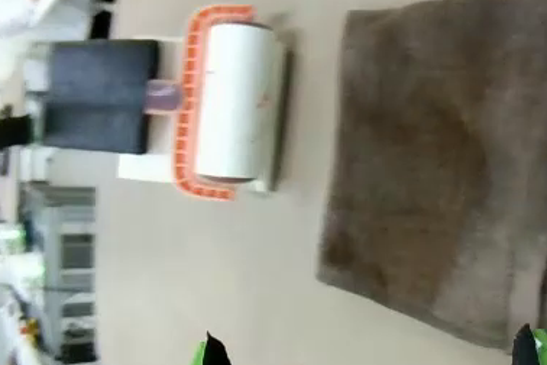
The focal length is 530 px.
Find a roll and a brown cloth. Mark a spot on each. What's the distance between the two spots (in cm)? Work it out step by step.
Roll: pixel (239, 105), depth ≈ 34.2 cm
Brown cloth: pixel (468, 200), depth ≈ 24.1 cm
Difference across the image ≈ 14.1 cm
Depth difference = 34.2 - 24.1 = 10.1 cm
Straight-line distance = sqrt(difference across the image^2 + depth difference^2) = sqrt(14.1^2 + 10.1^2) = 17.3 cm
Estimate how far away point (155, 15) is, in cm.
58.5
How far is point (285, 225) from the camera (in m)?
0.369
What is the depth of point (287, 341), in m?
0.365
